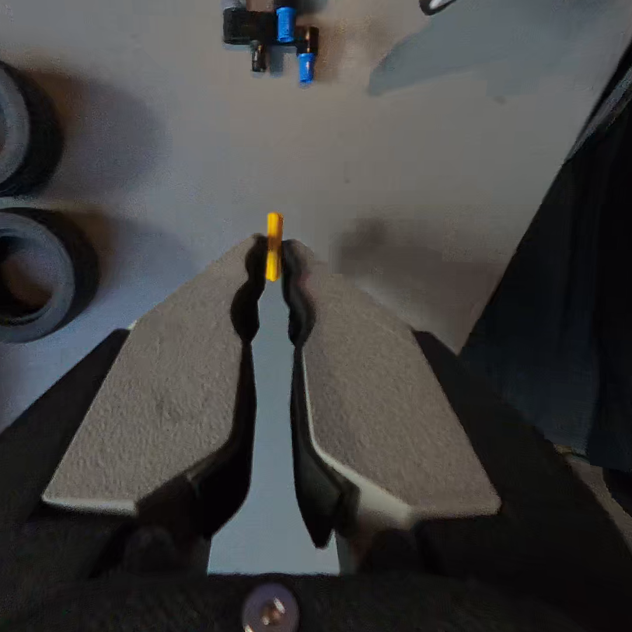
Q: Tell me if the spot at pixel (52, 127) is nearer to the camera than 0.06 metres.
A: no
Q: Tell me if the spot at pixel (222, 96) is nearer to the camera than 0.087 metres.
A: no
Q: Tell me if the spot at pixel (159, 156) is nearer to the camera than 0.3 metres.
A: yes
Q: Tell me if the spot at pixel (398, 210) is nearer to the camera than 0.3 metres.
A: yes
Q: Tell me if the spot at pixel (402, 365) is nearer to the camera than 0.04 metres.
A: no
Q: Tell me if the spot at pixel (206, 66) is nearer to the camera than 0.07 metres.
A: no
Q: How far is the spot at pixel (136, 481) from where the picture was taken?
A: 0.067 metres
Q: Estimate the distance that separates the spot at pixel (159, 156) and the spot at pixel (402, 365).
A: 0.118 metres
